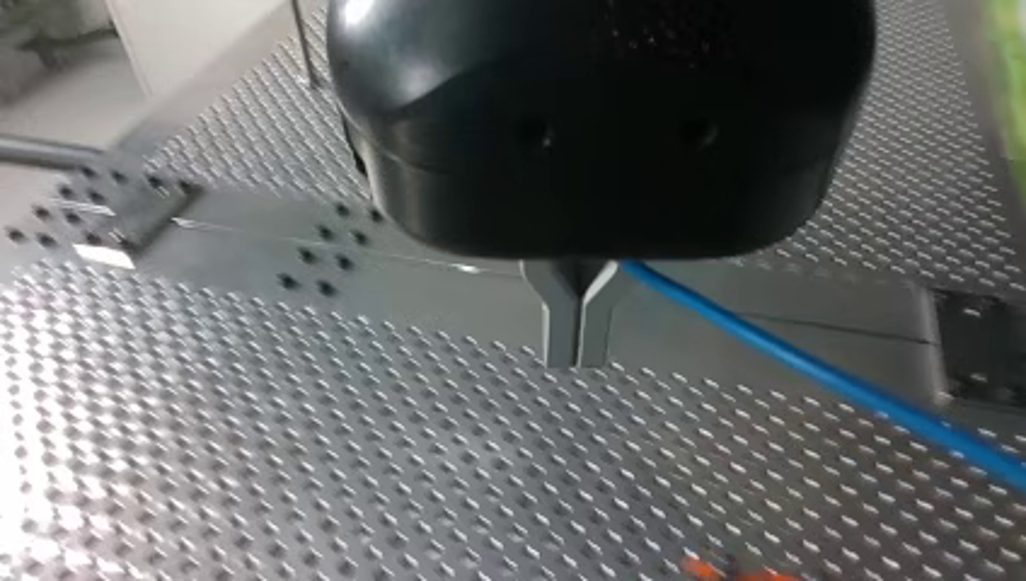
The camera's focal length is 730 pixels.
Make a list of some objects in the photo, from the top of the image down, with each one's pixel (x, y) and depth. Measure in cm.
1. black metal bracket: [110, 211]; 60.4 cm
2. black metal bracket: [983, 347]; 47.5 cm

